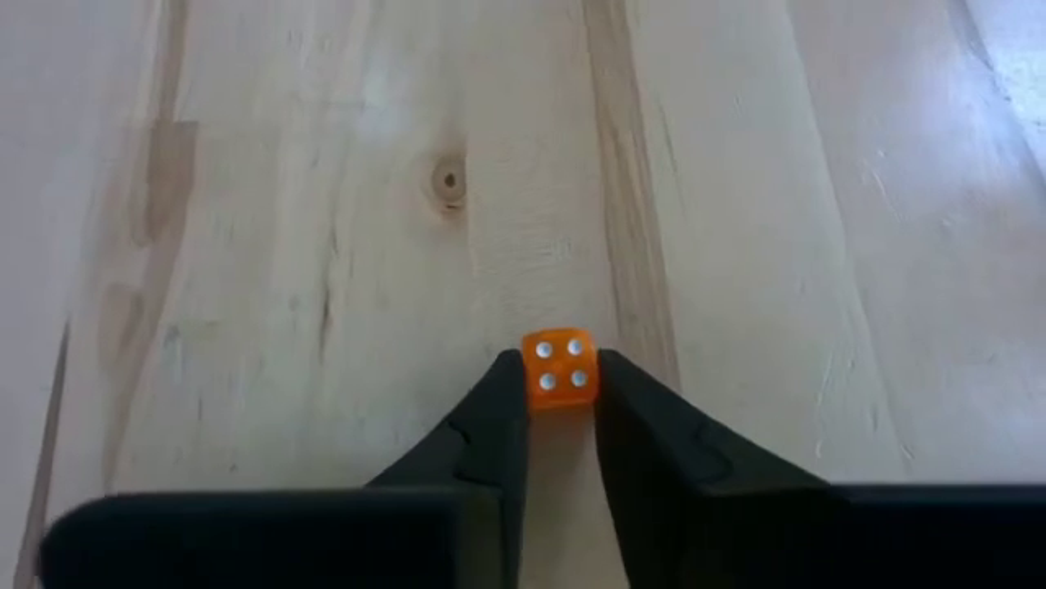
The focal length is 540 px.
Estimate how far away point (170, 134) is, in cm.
13.0
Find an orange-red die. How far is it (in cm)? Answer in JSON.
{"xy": [561, 359], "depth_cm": 10.2}
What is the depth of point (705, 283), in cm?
12.2
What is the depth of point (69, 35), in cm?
13.8
